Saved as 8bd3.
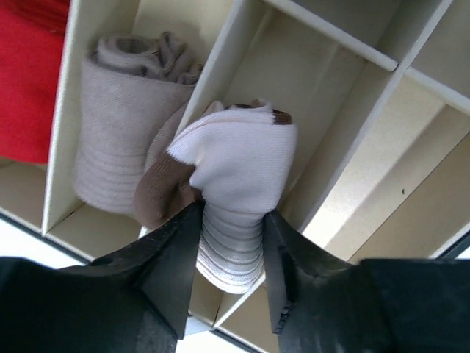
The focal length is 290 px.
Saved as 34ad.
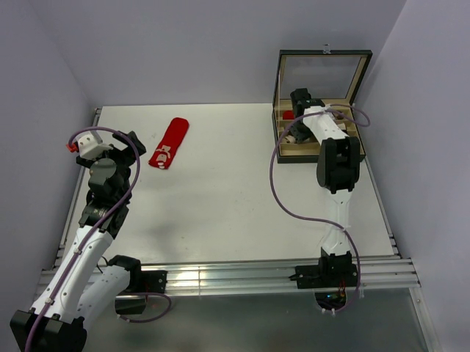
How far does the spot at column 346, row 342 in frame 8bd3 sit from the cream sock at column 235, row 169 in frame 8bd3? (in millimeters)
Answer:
I get 86 mm.
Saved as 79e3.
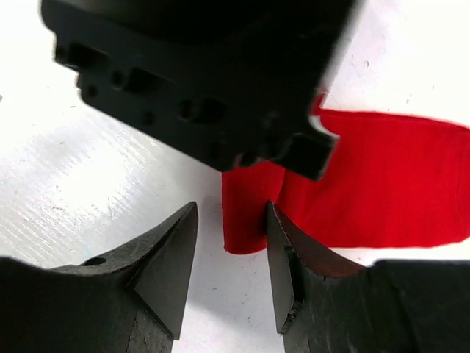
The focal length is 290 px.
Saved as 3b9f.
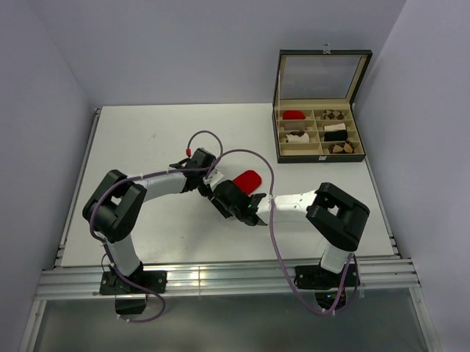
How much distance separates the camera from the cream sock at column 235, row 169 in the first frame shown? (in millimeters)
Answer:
It's about 120 mm away.
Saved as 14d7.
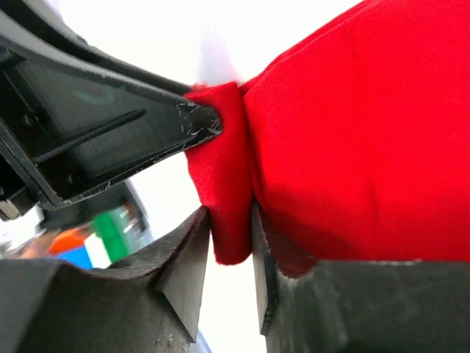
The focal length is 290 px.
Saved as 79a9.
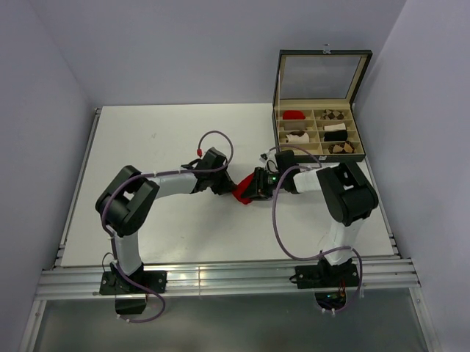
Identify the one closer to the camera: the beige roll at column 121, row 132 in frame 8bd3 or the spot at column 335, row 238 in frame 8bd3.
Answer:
The beige roll at column 121, row 132 in frame 8bd3, by the look of it.
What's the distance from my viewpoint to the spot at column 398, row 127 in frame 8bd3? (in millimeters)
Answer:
Somewhere near 145 mm.
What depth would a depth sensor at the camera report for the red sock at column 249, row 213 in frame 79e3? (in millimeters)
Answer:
Around 158 mm.
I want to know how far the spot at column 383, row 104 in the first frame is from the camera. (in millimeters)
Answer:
It's 98 mm away.
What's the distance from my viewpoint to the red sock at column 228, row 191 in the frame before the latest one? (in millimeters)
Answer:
It's about 136 mm away.
